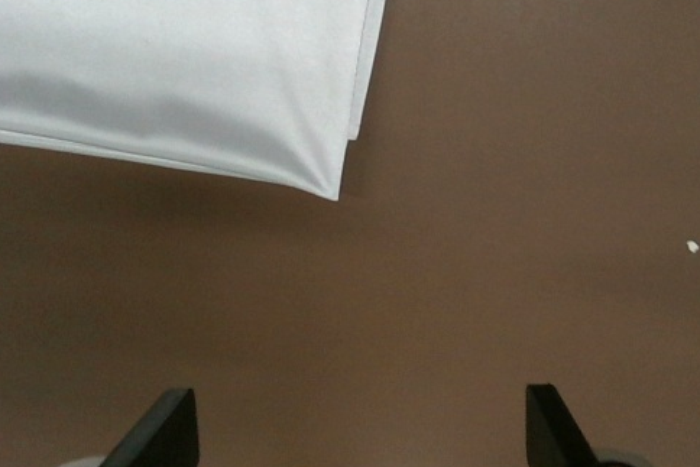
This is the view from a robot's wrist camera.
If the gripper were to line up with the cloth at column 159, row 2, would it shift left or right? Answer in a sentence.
To center on the cloth at column 159, row 2, the arm must translate left.
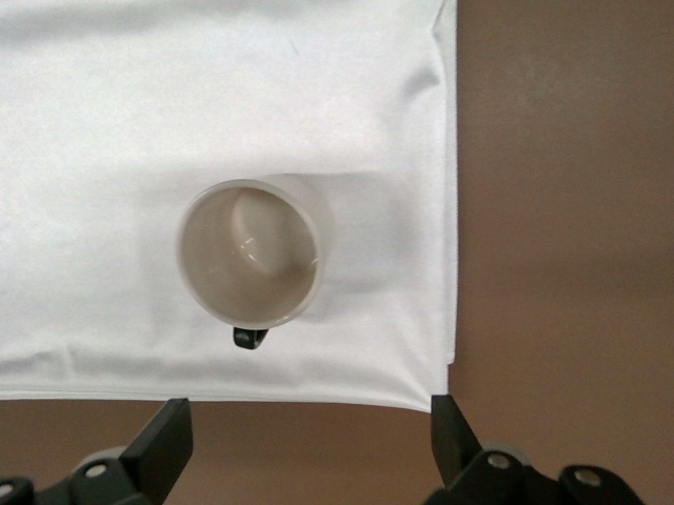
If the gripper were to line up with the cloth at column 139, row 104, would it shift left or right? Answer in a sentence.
To center on the cloth at column 139, row 104, the arm must translate left.
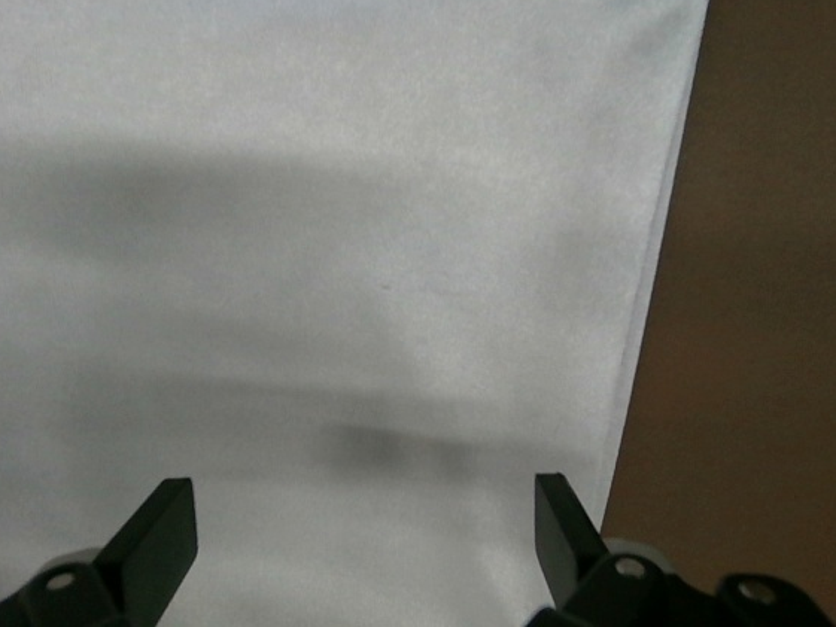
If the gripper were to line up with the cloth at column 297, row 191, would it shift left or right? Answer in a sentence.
To center on the cloth at column 297, row 191, the arm must translate left.
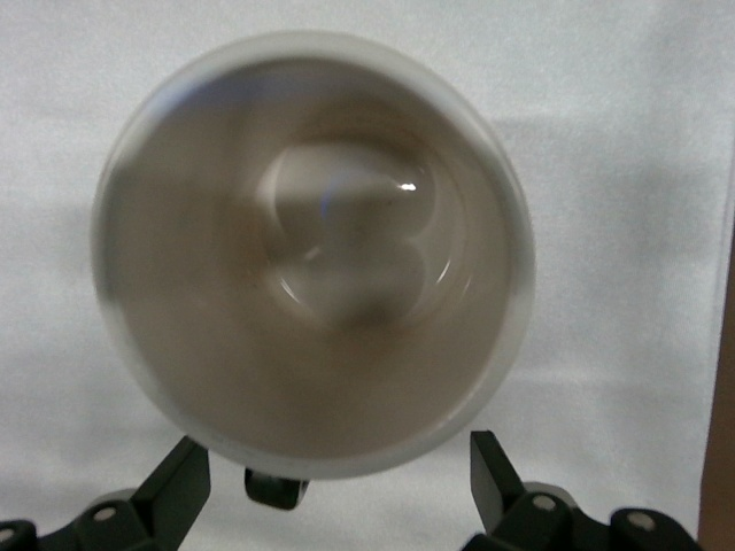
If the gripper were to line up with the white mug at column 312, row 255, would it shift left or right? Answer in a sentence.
To center on the white mug at column 312, row 255, the arm must translate left.
